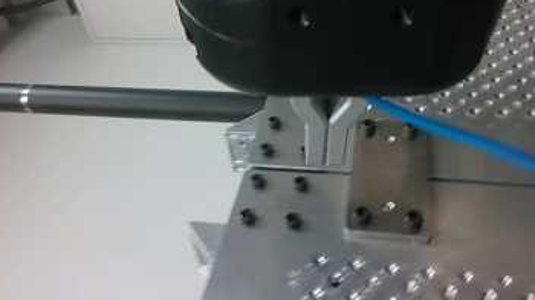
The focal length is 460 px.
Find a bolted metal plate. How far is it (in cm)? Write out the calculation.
Pixel: (390, 178)
Opposite edges: (352, 174), (428, 178)
Size in pixels = √((428 − 352)² + (178 − 174)²) = 76 px
Real size ≈ 4.9 cm
Depth = focal length × real size ÷ size in pixels = 460 × 4.9 ÷ 76 = 29.7 cm
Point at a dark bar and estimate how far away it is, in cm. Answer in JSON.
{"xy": [115, 101], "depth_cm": 45.1}
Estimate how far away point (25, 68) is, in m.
1.717
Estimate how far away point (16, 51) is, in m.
1.811
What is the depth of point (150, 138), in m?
1.400
